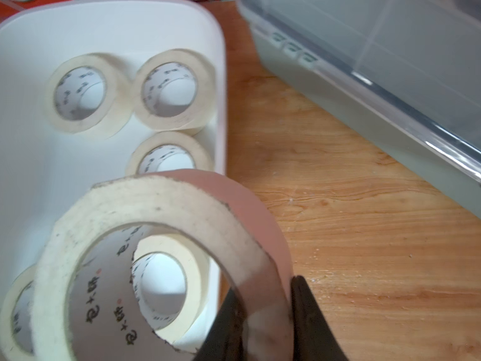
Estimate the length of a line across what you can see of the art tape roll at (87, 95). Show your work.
Actual span ≈ 12.1 cm
Edges: (88, 54), (88, 136)
Span in the image = 136 − 54 = 82 px
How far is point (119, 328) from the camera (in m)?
0.11
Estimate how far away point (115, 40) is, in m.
0.32
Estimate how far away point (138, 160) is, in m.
0.28
